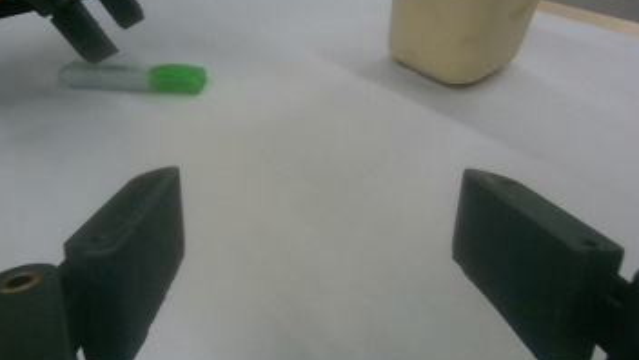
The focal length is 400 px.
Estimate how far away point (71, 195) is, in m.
0.230
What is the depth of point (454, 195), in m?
0.220
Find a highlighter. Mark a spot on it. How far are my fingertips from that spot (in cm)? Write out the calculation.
Where the fingertips would meet: pixel (313, 186), depth: about 11.2 cm
Highlighter: pixel (135, 79), depth: about 31.1 cm
Forward = object depth - fingertip depth = 31.1 - 11.2 = 19.9 cm
Right of the fingertips: about -12.5 cm
Down from the fingertips: about -7.3 cm
Total distance = sqrt(forward^2 + right^2 + down^2) = sqrt(19.9^2 + (-12.5)^2 + (-7.3)^2) = 24.6 cm
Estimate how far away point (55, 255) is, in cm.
19.9
